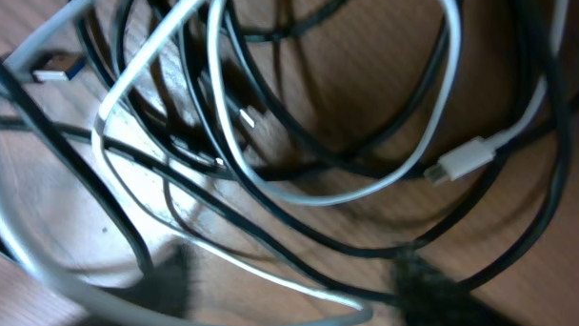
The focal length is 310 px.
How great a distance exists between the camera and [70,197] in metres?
0.146

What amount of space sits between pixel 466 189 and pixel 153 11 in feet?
0.481

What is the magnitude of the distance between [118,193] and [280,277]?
89 mm

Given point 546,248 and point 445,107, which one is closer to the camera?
point 445,107

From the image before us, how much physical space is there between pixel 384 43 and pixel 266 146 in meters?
0.061

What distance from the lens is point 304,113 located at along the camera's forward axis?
12.6 cm

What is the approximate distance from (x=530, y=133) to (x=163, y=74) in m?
0.147

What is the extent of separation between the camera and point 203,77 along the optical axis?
0.120 metres

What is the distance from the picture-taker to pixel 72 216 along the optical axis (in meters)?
0.150

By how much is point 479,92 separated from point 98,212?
177 millimetres

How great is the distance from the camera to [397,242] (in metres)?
0.148

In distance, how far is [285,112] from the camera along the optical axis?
0.116m

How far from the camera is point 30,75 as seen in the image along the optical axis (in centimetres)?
12.1

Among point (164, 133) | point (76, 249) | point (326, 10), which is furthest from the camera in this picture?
point (76, 249)

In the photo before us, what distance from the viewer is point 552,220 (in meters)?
0.140

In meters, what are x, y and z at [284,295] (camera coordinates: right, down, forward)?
(-0.003, 0.069, 0.163)

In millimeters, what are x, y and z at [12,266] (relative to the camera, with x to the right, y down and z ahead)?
(-150, 56, 164)

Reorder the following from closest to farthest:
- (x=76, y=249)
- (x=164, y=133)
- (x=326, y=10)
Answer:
(x=326, y=10) → (x=164, y=133) → (x=76, y=249)

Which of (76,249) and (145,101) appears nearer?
(145,101)

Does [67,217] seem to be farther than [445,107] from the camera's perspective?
Yes

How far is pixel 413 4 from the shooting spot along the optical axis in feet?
0.360

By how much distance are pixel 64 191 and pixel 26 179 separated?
18 mm

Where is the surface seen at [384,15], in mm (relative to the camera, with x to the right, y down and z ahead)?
(34, -53, 112)
